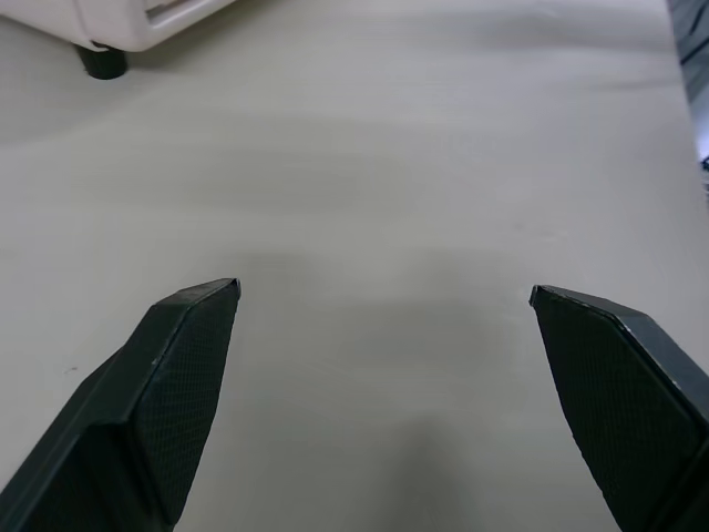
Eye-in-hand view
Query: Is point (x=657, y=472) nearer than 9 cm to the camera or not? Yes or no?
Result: Yes.
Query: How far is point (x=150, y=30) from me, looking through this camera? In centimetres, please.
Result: In camera coordinates, point (x=150, y=30) has a depth of 16.4 cm.
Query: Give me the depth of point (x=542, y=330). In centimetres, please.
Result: In camera coordinates, point (x=542, y=330) has a depth of 9.5 cm.
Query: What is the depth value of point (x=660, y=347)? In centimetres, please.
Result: The estimated depth of point (x=660, y=347) from the camera is 6.7 cm.
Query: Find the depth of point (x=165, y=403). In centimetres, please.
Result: In camera coordinates, point (x=165, y=403) has a depth of 6.4 cm.
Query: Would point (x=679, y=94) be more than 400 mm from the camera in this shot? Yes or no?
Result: No.
